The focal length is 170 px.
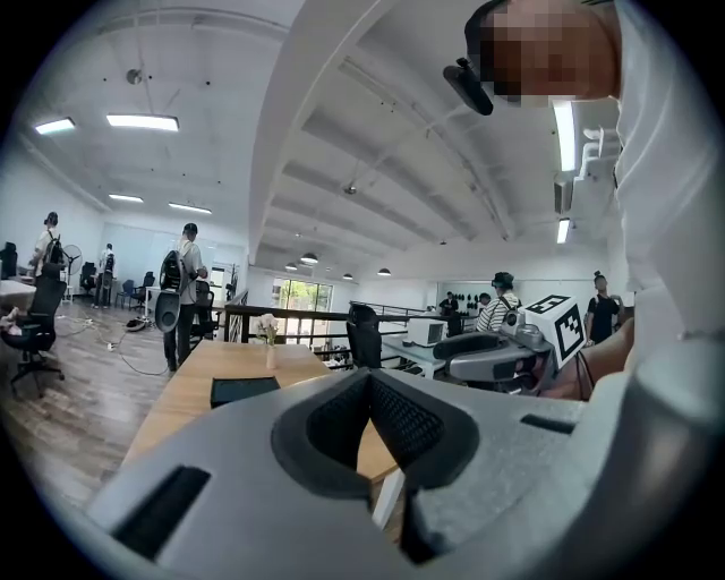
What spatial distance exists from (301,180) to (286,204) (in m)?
1.403

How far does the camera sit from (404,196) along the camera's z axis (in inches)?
152.47

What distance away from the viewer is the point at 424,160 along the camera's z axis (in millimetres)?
2532

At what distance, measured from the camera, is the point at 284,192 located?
3859 mm

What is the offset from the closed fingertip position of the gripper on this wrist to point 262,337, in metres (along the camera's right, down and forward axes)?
(-0.572, 0.220, 0.728)

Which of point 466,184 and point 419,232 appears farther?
point 419,232

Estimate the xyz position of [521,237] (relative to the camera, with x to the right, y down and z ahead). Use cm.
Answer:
(488.5, -156.5, 410.9)

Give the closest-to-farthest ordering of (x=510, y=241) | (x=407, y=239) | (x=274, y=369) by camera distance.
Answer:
(x=274, y=369) < (x=510, y=241) < (x=407, y=239)

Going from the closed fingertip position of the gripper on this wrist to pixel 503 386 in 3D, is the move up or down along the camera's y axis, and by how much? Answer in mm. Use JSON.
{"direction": "down", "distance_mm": 71}

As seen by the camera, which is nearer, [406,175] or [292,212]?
[406,175]

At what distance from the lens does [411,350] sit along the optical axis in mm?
1501

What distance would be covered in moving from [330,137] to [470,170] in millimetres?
2280

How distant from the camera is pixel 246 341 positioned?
1.186 metres

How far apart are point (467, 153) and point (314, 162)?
278.4 centimetres

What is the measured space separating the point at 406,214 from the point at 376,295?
9.953 feet

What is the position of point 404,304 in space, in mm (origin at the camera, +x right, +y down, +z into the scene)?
(1454, 610, 6087)

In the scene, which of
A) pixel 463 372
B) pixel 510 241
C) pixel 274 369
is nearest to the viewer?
pixel 463 372

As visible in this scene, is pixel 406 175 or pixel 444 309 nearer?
pixel 406 175

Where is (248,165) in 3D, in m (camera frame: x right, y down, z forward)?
(-2.391, -2.505, 2.670)

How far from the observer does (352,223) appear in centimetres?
545.8

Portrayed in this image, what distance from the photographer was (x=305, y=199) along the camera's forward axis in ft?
13.934

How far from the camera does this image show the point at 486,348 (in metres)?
0.199

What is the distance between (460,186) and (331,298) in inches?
203.42

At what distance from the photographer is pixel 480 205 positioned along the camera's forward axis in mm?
3429

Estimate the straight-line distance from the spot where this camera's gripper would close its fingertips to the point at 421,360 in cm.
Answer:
138.4

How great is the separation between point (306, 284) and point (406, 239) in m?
4.070

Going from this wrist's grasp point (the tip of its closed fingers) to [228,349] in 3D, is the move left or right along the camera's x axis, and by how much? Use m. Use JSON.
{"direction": "left", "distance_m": 0.898}
